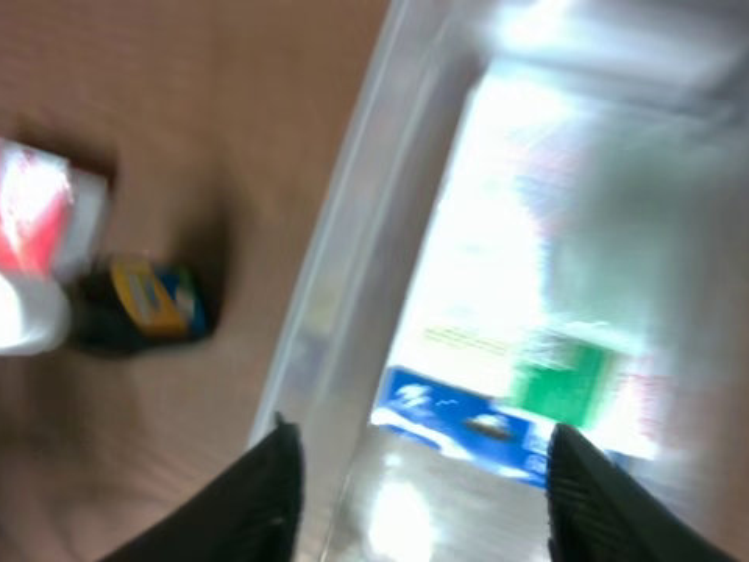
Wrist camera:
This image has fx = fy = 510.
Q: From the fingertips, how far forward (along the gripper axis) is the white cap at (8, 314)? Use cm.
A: 8.1 cm
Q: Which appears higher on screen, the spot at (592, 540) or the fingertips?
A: the fingertips
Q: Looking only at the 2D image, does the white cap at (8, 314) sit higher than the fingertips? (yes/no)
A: yes
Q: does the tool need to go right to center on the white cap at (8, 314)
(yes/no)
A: no
